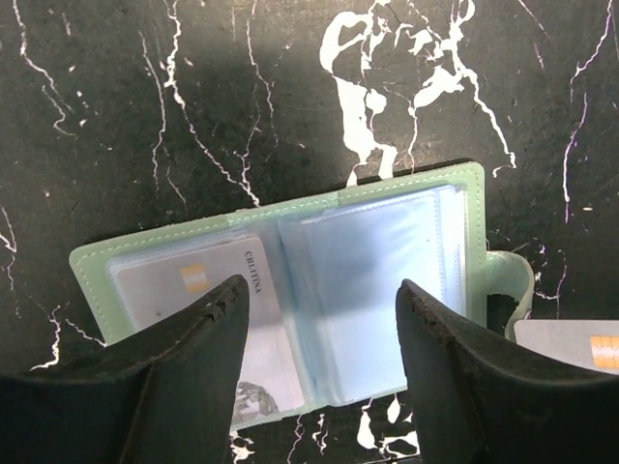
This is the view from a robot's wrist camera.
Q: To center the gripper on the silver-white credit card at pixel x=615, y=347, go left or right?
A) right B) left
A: A
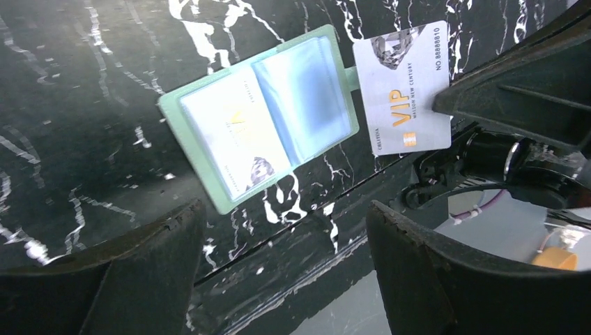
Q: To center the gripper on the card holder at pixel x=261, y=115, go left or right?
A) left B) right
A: A
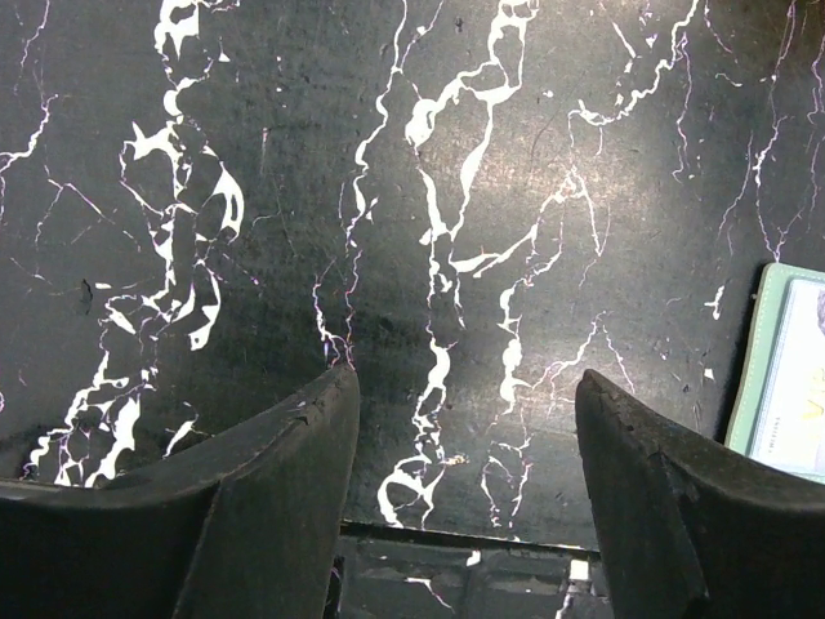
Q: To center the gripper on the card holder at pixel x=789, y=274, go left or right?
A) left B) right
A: B
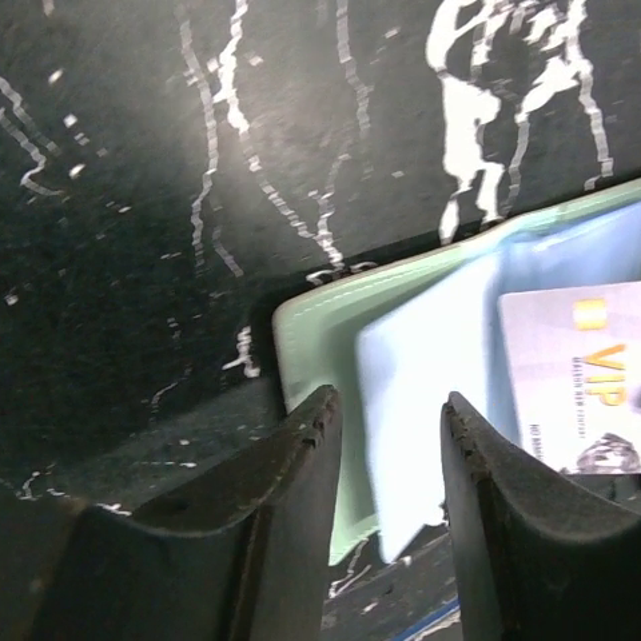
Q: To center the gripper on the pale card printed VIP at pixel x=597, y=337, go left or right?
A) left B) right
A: B
